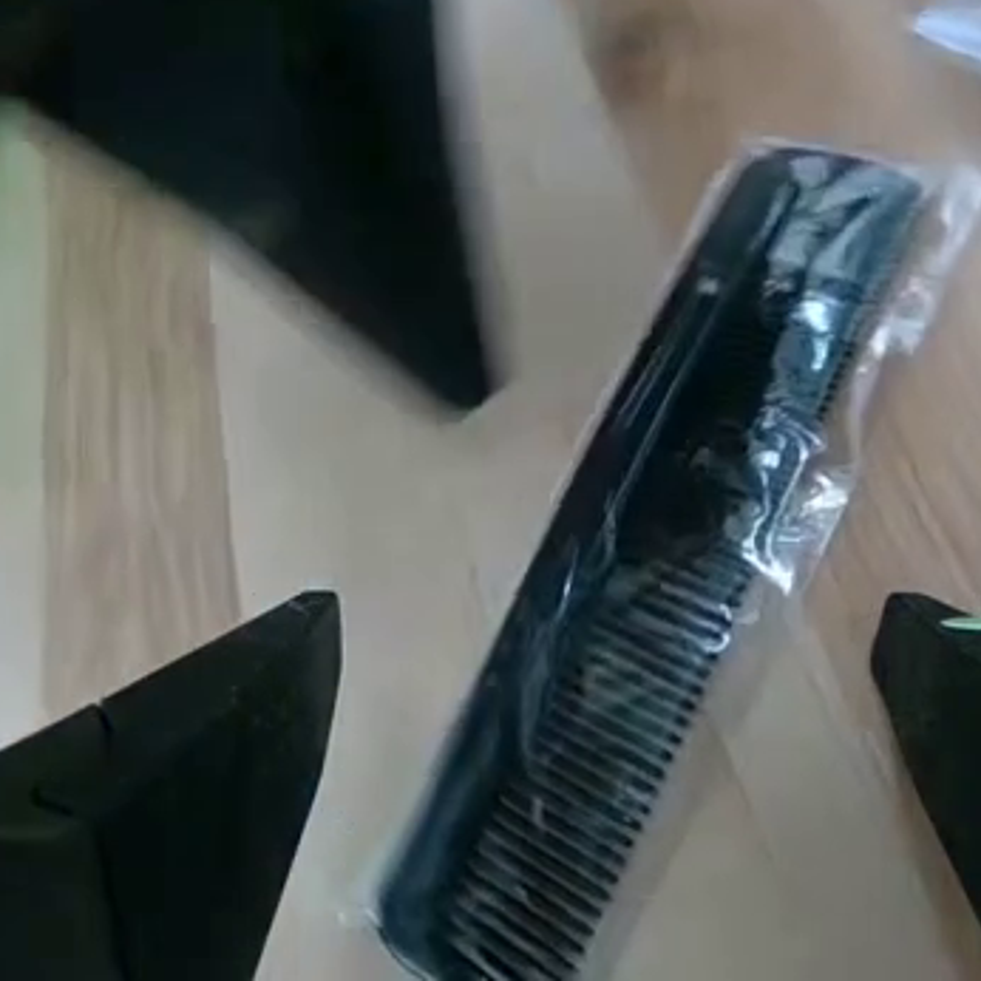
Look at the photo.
Counting only the direction the gripper points, the black comb at column 656, row 545 is ahead of the jaw tips by 0.4in.
Depth aside, aligning with the black comb at column 656, row 545 needs a move of 0.2in right and 0.3in up.
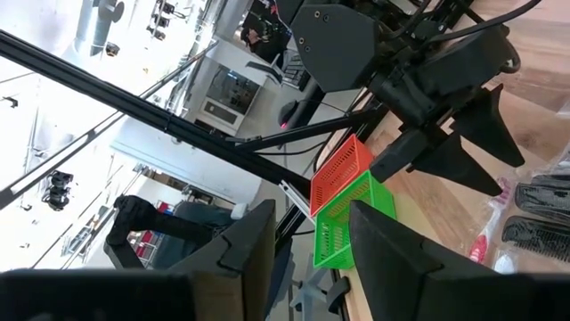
Counting only the direction the gripper points, the black comb at column 541, row 236 is ahead of the jaw tips by 4.7in.
Depth aside, aligning with the black comb at column 541, row 236 needs a move of 8.5in right and 3.8in down.
